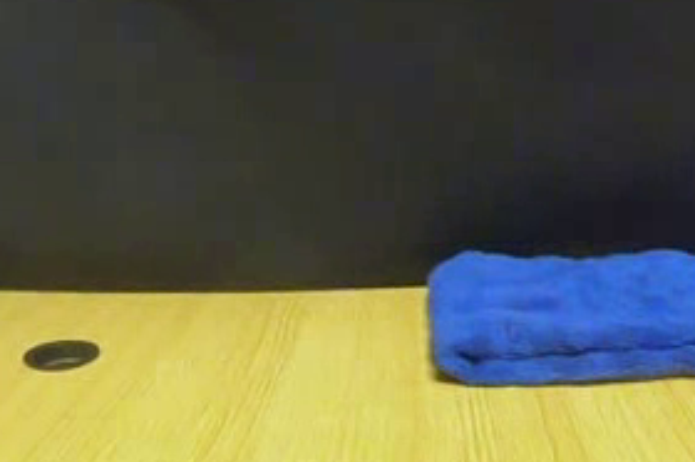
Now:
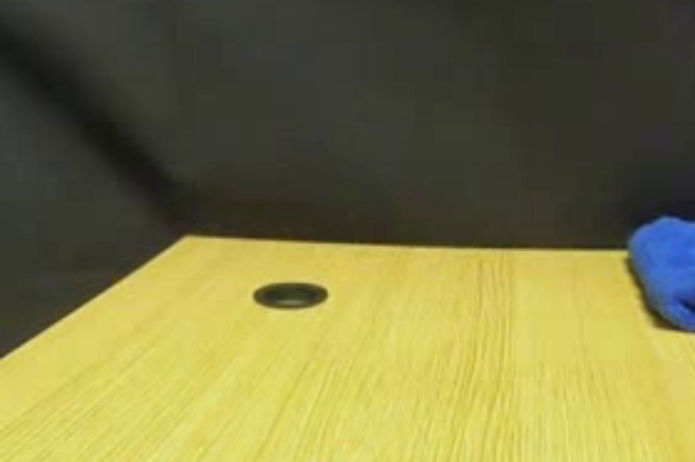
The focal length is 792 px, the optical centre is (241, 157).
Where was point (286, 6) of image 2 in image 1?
[43, 52]
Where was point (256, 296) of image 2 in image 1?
[27, 357]
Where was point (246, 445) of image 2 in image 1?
out of view
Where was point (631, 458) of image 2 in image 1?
out of view
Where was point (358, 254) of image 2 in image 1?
[148, 306]
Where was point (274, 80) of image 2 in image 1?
[39, 130]
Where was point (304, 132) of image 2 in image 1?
[74, 182]
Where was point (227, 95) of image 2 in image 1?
out of view
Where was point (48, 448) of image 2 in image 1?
out of view
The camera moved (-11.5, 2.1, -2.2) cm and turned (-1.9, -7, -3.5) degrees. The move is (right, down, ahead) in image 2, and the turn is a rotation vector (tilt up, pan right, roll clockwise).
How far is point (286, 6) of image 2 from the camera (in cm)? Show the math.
In image 1: (43, 52)
Lens distortion: too large to triangulate
Estimated depth ≈ 65.7 cm
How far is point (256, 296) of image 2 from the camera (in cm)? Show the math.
In image 1: (27, 357)
Lens distortion: too large to triangulate
Estimated depth ≈ 60.4 cm
